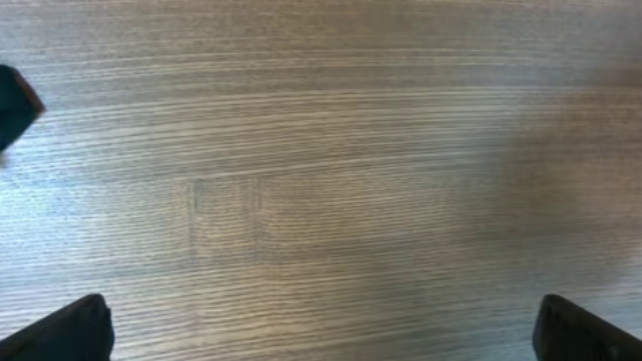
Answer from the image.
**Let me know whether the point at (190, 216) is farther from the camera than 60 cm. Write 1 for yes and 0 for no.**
0

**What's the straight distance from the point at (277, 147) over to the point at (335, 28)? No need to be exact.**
8 cm

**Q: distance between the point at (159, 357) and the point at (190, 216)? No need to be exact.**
8 cm

